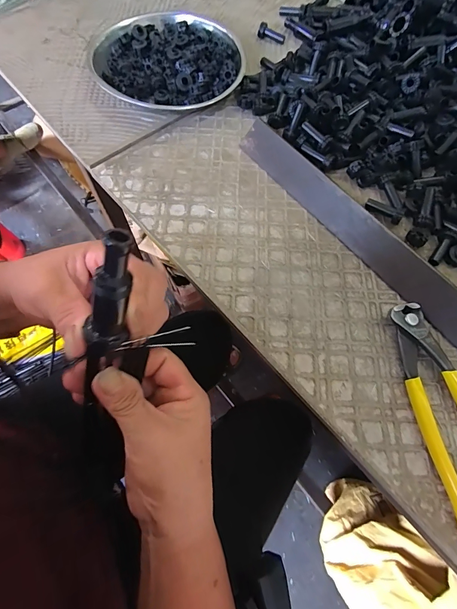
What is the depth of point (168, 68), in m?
0.404
